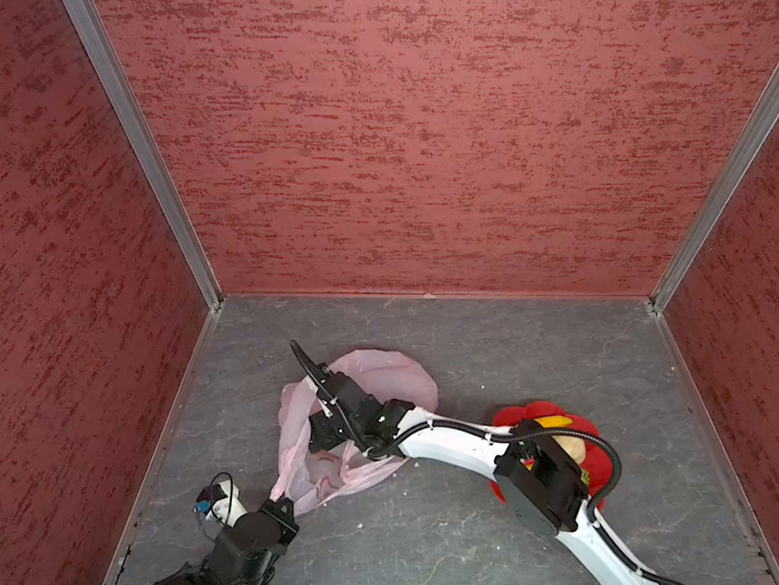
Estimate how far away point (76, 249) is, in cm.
77.0
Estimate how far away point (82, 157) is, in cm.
78.3
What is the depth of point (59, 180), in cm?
73.4
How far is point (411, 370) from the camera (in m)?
0.96
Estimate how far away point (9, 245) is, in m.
0.64
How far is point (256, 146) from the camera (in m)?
0.94
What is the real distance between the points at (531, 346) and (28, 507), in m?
0.99
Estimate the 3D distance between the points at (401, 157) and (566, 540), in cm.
76.1
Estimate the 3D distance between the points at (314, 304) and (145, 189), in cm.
44.5
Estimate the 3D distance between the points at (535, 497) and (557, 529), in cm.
5.9
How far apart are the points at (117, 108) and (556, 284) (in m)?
1.04
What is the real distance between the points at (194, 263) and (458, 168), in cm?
69.7
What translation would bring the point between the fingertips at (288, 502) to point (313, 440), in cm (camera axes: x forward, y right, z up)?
6.5, 2.6, 8.9
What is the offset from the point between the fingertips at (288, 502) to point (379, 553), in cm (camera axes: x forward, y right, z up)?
5.7, 14.7, -11.2
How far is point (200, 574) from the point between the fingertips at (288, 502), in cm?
21.5
